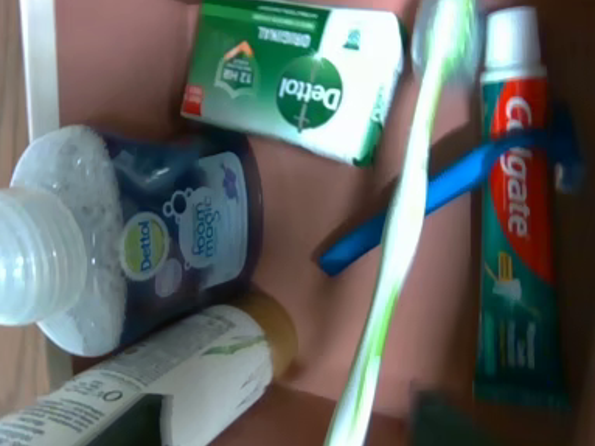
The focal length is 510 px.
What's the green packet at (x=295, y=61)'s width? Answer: 5.1 centimeters
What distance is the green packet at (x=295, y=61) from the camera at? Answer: 19.1 centimeters
